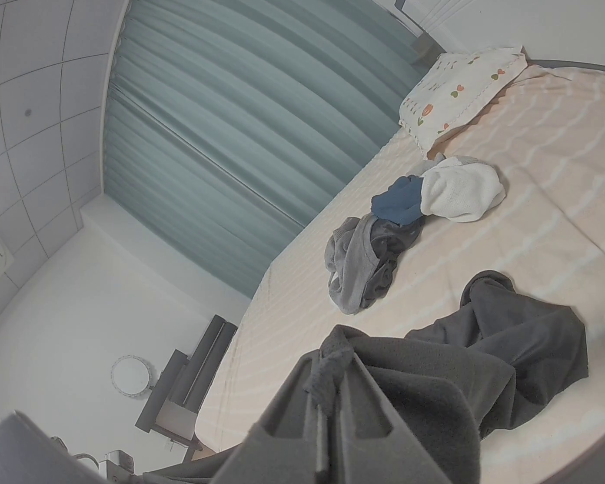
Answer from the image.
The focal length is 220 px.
depth of the point at <319, 111>
Round it. Answer: 1.4 meters
What's the distance from my viewpoint to the point at <360, 55>? Round it. Answer: 1.1 meters
the camera and the point at <167, 94> less than 0.8 meters apart? Answer: No
How far back from the lens is the point at <244, 194>? Round it. Answer: 2.1 meters
From the camera, how far is the point at <407, 311>? Round it. Answer: 0.4 meters
